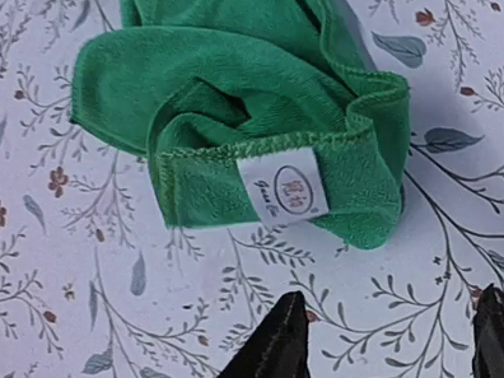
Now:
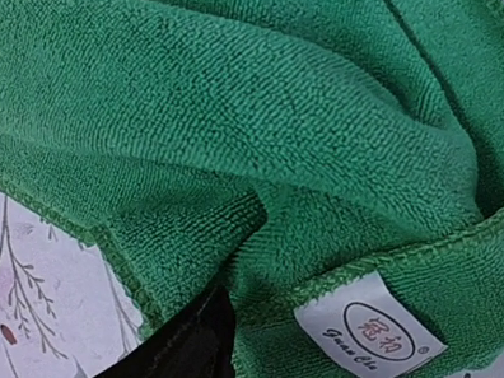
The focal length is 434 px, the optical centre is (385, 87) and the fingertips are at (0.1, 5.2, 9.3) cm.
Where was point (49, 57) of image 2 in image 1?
[161, 56]
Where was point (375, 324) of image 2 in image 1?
[295, 185]
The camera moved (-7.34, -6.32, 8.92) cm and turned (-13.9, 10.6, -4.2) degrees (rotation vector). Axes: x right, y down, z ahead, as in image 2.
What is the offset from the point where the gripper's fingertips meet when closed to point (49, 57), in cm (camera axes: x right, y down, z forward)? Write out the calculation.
Match in image 1: (161, 56)
Lens distortion: large, but it mostly cancels out here
Corrected for the turn = (161, 56) rotated by (13.9, -10.6, 4.2) degrees = (37, -89)
Shift in y = -89 − 57 = -146 px
Pixels from centre = -89 − 87 = -176 px
Depth = (focal length × move down − pixels from centre × move ahead) / shift = (434 × (-6.32) − (-176) × 8.92) / (-146) = (-2742.88 − (-1569.92)) / (-146) = -1172.96 / (-146) = 8.0 cm
Right of the camera ≈ -7.9 cm
Down from the camera ≈ -0.7 cm
Offset = (right, down, depth) − fingertips = (-7.9, -0.7, 8.0) − (0.1, 5.2, 9.3) = (-8.0, -5.9, -1.3) cm
Between the fingers? no
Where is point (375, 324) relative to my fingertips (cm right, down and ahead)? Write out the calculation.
Match in image 1: (295, 185)
Lens distortion: too large to triangulate
Depth ≈ 9.6 cm
Right of the camera ≈ -0.2 cm
Down from the camera ≈ 5.8 cm
Offset = (right, down, depth) − fingertips = (-0.2, 5.8, 9.6) − (0.1, 5.2, 9.3) = (-0.3, 0.6, 0.3) cm
Between the fingers? yes
